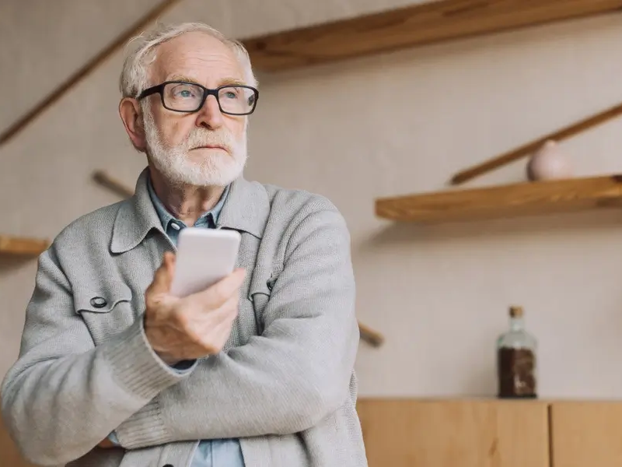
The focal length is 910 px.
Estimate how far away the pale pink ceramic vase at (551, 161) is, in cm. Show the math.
Endpoints: (526, 166), (572, 166)
Real span ≈ 10.9 cm
Apparent span = 572 − 526 = 46 px
Distance from the camera = focal length × real span ÷ apparent span = 910 × 10.9 ÷ 46 = 215.6 cm
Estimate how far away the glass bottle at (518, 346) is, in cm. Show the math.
Endpoints: (516, 305), (516, 398)
Real span ≈ 22.4 cm
Apparent span = 398 − 305 = 93 px
Distance from the camera = focal length × real span ÷ apparent span = 910 × 22.4 ÷ 93 = 219.2 cm
